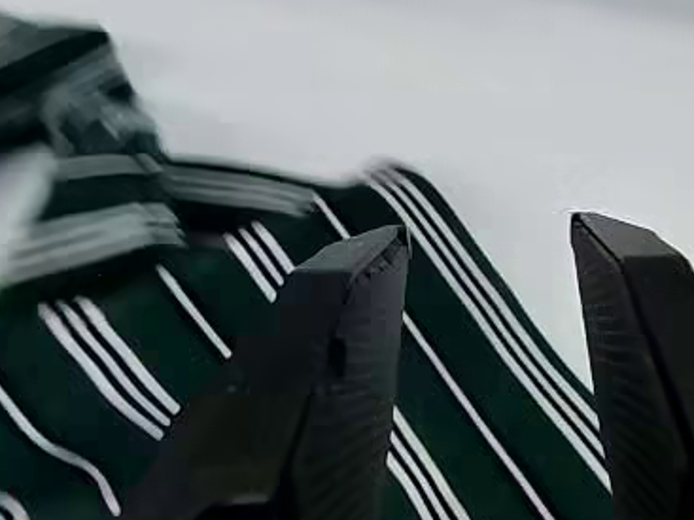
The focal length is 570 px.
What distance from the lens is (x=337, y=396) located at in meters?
0.07

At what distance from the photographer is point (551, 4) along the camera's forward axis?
24.6 cm

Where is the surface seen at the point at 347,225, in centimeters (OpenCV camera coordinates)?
(0.0, -1.2, 20.1)

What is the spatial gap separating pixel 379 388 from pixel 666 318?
39 millimetres

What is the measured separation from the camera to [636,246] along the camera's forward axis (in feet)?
0.23

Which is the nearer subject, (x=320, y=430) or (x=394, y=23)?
(x=320, y=430)

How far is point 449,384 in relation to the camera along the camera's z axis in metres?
0.18

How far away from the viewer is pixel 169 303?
0.19 meters

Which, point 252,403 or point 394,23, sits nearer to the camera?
point 252,403

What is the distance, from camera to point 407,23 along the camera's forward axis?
0.823 feet

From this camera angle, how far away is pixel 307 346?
6.7 cm

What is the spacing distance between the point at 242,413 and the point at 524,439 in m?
0.13

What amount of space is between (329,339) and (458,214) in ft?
0.47

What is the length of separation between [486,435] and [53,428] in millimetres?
123

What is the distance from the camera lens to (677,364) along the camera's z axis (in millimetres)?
57

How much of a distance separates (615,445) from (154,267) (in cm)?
16.0

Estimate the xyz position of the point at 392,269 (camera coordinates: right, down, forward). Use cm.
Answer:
(0.7, 0.1, 8.8)

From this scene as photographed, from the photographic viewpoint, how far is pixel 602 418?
0.244 ft

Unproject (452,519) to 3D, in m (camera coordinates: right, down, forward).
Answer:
(0.030, 0.073, 0.165)

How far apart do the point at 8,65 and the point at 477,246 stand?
0.19 meters
